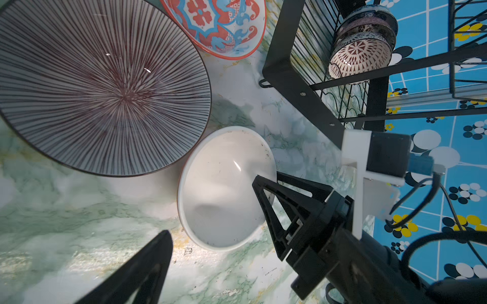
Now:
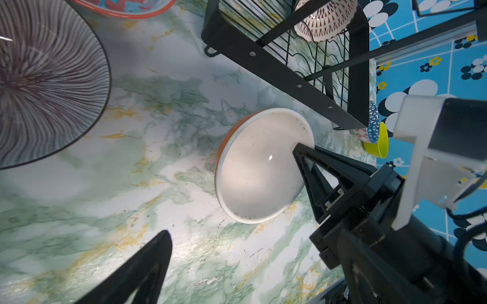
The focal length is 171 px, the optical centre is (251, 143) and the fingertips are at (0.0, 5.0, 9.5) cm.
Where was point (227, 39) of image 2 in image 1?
[284, 78]
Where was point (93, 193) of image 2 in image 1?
[160, 196]
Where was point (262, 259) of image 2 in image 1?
[274, 278]
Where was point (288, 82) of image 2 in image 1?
[324, 120]
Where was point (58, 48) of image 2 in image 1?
[167, 73]
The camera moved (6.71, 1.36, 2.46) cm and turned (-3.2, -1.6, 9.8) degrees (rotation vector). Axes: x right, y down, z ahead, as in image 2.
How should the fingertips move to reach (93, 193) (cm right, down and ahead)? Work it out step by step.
Same point in image 1: (160, 196)
Lens distortion: small
With the camera's turn undone = (160, 196) rotated by (3.2, 1.6, -9.8) degrees = (177, 199)
Disparity in x = 177 - 93 = 84 px
Pixels from centre = 177 - 251 = -74 px
Depth = (focal length * move right - pixels from centre * move ahead) / disparity = (171 * 6.71 - (-74) * 2.46) / 84 = (1147.41 - (-182.04)) / 84 = 1329.45 / 84 = 15.8 cm
Right of the camera ≈ -14.7 cm
Down from the camera ≈ 4.4 cm
Offset = (right, down, depth) - fingertips = (-14.7, 4.4, 15.8) - (0.0, 5.0, 9.5) = (-14.7, -0.6, 6.3) cm
If I closed now, would that point be between the fingertips? no
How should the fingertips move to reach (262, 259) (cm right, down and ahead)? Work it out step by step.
Same point in image 1: (274, 278)
Lens distortion: small
With the camera's turn undone = (274, 278) rotated by (3.2, 1.6, -9.8) degrees = (299, 258)
Disparity in x = 299 - 262 = 37 px
Pixels from centre = 299 - 251 = 48 px
Depth = (focal length * move right - pixels from centre * move ahead) / disparity = (171 * 6.71 - 48 * 2.46) / 37 = (1147.41 - 118.08) / 37 = 1029.33 / 37 = 27.8 cm
Right of the camera ≈ 1.8 cm
Down from the camera ≈ 17.7 cm
Offset = (right, down, depth) - fingertips = (1.8, 17.7, 27.8) - (0.0, 5.0, 9.5) = (1.8, 12.7, 18.3) cm
If I closed now, would that point be between the fingertips? no
